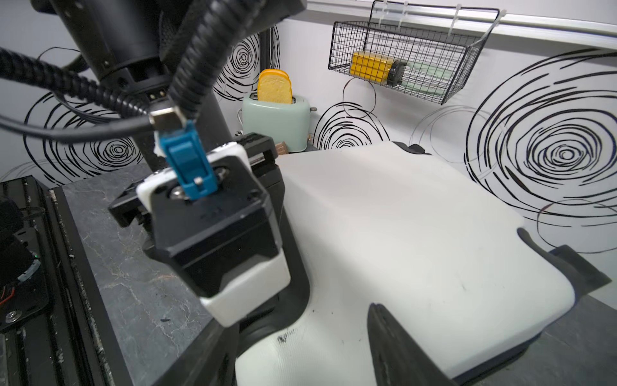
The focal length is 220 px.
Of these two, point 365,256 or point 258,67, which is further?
point 258,67

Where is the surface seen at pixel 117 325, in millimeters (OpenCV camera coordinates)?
(-282, 189, 328)

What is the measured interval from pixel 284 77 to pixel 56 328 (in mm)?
689

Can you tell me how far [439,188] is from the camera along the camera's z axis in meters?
0.30

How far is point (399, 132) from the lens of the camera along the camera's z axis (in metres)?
0.64

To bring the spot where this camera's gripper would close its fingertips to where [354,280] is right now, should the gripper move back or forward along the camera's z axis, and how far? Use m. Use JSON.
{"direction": "forward", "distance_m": 0.098}

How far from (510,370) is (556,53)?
0.52m

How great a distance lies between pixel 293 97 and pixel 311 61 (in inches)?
5.60

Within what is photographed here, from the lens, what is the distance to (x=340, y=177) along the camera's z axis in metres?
0.31

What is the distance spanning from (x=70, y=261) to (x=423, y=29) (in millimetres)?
840

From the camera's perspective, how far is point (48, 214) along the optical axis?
47.0 centimetres

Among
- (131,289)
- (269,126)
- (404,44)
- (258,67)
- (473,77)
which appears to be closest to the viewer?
(131,289)

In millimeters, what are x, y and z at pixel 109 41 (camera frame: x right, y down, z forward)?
(-109, -79, 122)

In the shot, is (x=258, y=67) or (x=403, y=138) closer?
(x=403, y=138)

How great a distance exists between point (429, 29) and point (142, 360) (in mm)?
767

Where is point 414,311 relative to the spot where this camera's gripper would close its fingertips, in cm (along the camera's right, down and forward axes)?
(9.2, 4.2, 8.3)

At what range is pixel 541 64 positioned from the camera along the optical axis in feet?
1.34

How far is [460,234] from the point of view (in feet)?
0.80

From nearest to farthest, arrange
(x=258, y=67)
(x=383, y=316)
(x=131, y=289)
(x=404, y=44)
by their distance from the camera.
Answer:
(x=383, y=316), (x=131, y=289), (x=404, y=44), (x=258, y=67)

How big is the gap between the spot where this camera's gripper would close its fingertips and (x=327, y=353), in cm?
8.1

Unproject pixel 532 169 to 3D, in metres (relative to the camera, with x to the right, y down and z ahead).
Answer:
(0.500, -0.045, 0.467)

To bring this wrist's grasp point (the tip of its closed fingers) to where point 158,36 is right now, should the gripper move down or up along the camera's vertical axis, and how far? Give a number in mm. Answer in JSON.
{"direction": "up", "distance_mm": 135}

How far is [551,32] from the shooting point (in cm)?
36.7

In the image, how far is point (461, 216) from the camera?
26.3cm

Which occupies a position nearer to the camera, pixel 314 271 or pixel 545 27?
pixel 314 271

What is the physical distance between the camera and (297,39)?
762 millimetres

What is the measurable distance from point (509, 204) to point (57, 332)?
889 mm
